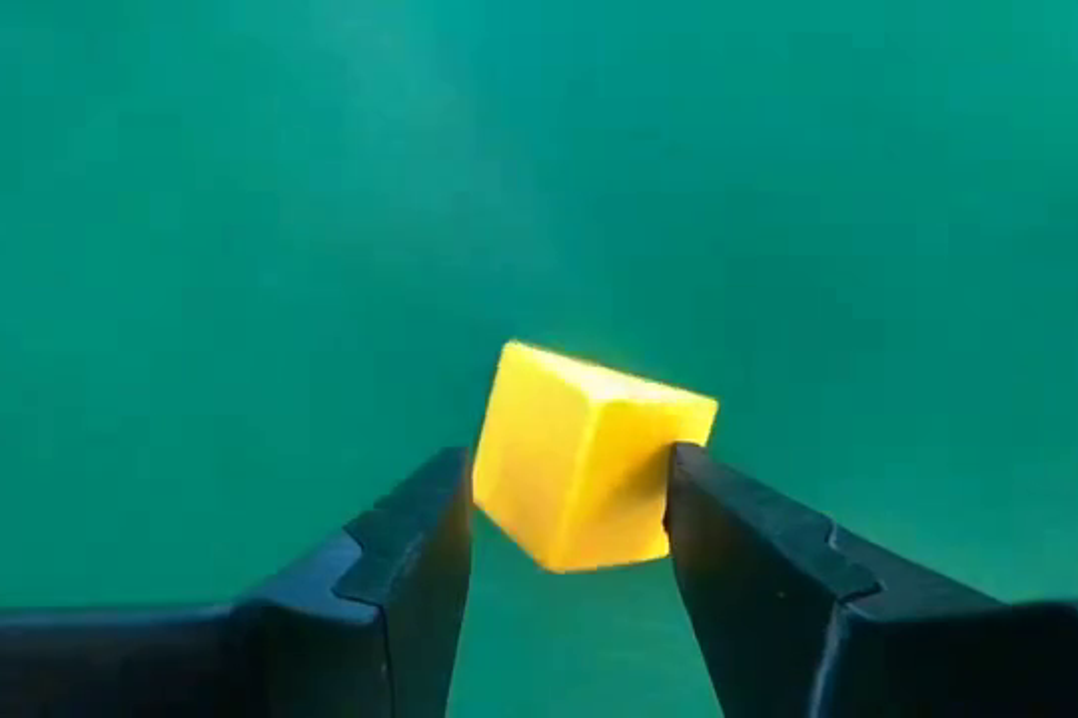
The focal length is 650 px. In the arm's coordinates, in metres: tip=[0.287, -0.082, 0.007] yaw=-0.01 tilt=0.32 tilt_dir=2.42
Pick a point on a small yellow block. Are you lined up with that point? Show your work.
Small yellow block: at (585, 479)
Where the gripper would land: (577, 469)
Gap right in the image ≈ 0.003 m
Gap up in the image ≈ 0.001 m
Image right, in the arm's axes = (cos(yaw), sin(yaw)) = (cos(-0.01), sin(-0.01)) = (1.000, -0.010)
Image up, in the arm's axes = (-sin(yaw), cos(yaw)) = (0.010, 1.000)
Move = gap right × image right + gap up × image up = 0.003 × (1.000, -0.010) + 0.001 × (0.010, 1.000) = (0.003, 0.001) m
Goal = tip + move = (0.287, -0.082) + (0.003, 0.001) = (0.290, -0.081) m
Length of the move = √(0.003² + 0.001²) = 0.003 m
Lined up (within 0.02 m)? 0.003 < 0.02, so yes
